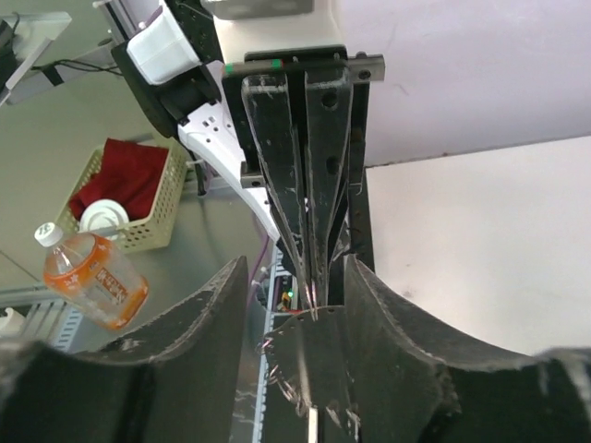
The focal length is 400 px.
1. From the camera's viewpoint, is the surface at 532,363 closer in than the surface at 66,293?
yes
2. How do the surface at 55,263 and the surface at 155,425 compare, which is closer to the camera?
the surface at 155,425
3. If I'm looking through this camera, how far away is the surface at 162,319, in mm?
90 mm
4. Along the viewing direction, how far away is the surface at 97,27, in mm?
621 mm
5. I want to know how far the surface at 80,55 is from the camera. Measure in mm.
636 mm
